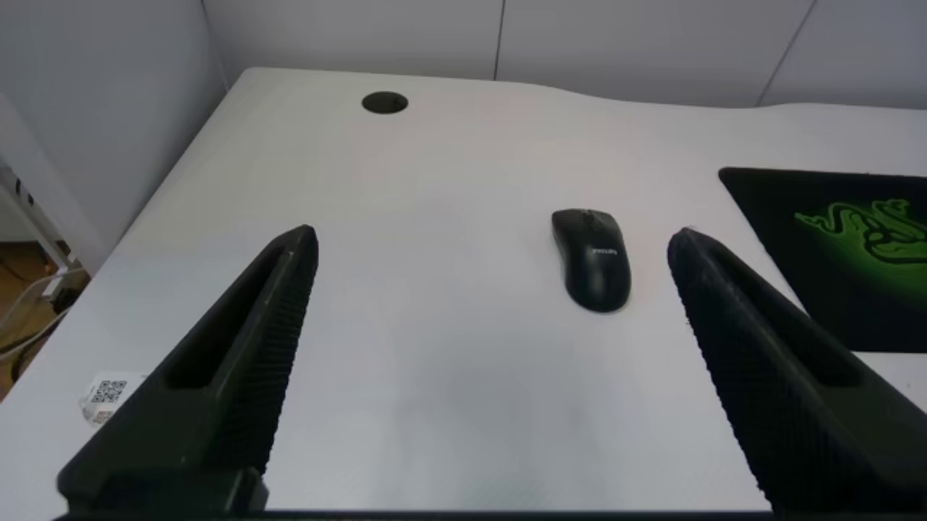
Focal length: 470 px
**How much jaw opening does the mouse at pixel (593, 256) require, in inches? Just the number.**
2.1

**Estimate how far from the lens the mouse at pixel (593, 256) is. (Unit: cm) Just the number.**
38.4

